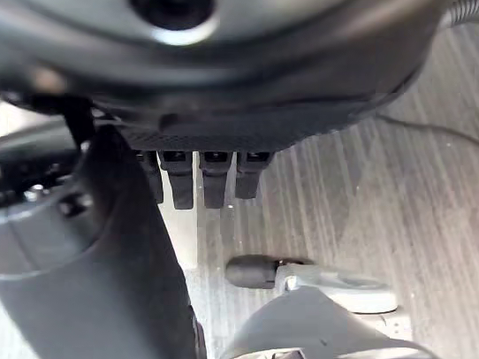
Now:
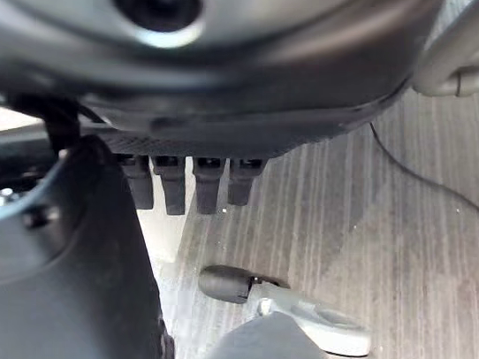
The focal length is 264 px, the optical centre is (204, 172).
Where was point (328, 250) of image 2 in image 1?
[338, 216]
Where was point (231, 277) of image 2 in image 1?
[256, 265]
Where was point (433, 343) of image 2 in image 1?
[459, 276]
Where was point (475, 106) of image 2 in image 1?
[441, 41]
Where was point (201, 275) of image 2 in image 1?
[227, 270]
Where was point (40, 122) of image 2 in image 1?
moved
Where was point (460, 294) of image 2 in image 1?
[473, 222]
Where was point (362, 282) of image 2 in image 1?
[378, 237]
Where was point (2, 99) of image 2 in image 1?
moved
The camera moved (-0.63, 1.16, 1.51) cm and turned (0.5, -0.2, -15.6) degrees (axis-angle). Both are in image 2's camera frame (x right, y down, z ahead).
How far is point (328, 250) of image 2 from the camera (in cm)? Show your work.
Match in image 1: (338, 216)
Lens distortion: small
Corrected for the turn = (338, 216) rotated by (-0.5, 0.2, 15.6) degrees = (322, 253)
Shift in x = 322 - 328 = -6 px, too small to triangulate
Estimated depth ≈ 58.3 cm
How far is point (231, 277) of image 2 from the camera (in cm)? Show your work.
Match in image 1: (256, 265)
Lens distortion: small
Corrected for the turn = (256, 265) rotated by (-0.5, 0.2, 15.6) degrees = (230, 278)
Shift in x = 230 - 231 = -1 px, too small to triangulate
Estimated depth ≈ 53.2 cm
